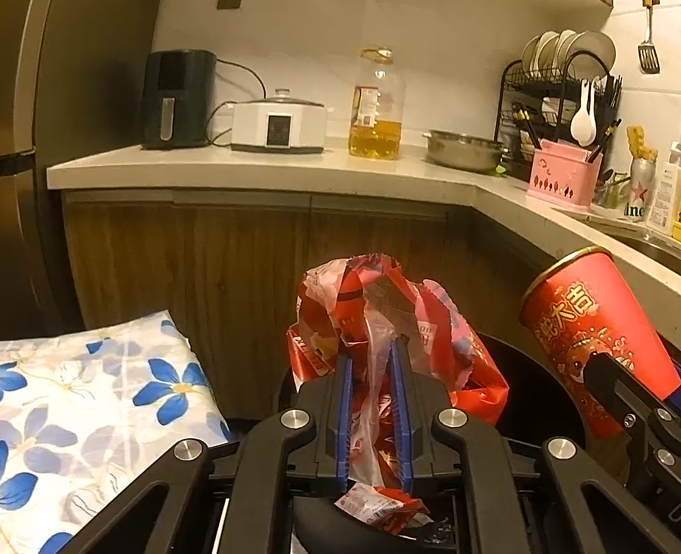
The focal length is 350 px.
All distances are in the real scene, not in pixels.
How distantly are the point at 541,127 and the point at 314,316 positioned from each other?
1155mm

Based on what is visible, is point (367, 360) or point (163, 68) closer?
point (367, 360)

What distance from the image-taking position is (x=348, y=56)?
3.448 ft

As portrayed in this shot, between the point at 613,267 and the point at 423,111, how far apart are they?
1183mm

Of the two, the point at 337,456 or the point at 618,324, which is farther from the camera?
the point at 618,324

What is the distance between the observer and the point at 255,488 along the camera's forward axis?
57 mm

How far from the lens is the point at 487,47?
3.442ft

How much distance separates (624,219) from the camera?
2.166ft

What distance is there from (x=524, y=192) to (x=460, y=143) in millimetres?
314

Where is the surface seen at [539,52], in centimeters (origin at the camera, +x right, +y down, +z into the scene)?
(62.0, -71.8, 82.9)

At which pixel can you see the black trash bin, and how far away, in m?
(375, 550), 0.138 m

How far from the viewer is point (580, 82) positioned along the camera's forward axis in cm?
72.8

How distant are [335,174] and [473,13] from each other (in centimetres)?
98.7

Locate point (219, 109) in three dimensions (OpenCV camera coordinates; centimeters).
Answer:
(-40.7, -53.9, 101.9)

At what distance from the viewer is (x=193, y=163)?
0.631 m

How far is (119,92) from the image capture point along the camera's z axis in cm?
83.3

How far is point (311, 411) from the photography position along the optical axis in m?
0.086

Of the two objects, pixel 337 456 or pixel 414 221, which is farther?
pixel 414 221
